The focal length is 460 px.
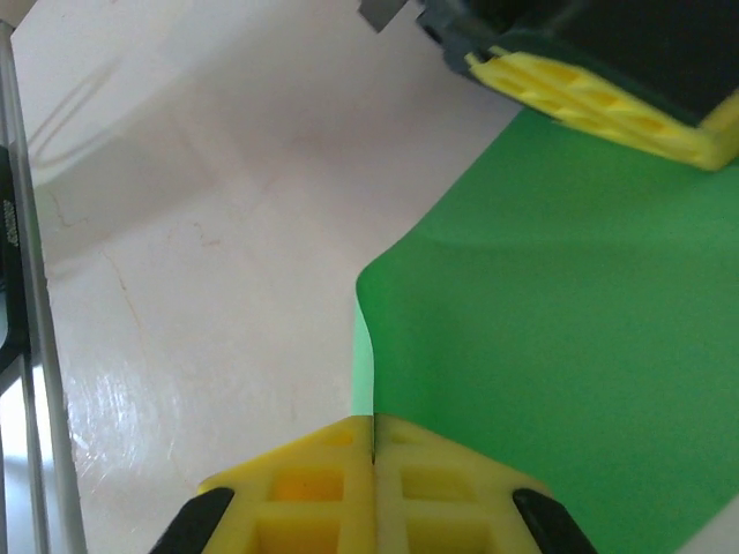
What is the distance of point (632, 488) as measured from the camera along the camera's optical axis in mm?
98

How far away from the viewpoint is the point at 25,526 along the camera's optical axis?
200 millimetres

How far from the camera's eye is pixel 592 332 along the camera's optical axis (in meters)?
0.111

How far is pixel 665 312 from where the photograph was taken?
0.104 meters

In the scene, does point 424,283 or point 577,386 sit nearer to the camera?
point 577,386

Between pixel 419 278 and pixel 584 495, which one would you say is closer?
pixel 584 495

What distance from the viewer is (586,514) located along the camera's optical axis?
0.100 meters

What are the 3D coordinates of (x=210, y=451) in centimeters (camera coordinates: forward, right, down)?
(16.0, -5.5, 6.2)

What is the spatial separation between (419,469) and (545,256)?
0.073 meters

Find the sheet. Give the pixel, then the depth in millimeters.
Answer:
(577,300), 115 millimeters

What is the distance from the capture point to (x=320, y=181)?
0.563 ft

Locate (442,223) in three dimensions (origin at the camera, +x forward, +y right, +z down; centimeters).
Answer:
(14.0, 2.3, -1.7)

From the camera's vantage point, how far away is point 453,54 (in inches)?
4.11

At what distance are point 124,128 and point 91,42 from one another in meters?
0.123

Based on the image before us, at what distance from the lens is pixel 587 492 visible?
102 millimetres

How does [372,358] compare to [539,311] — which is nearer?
[539,311]

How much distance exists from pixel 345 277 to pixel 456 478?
0.090 metres

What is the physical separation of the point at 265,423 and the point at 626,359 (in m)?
0.110
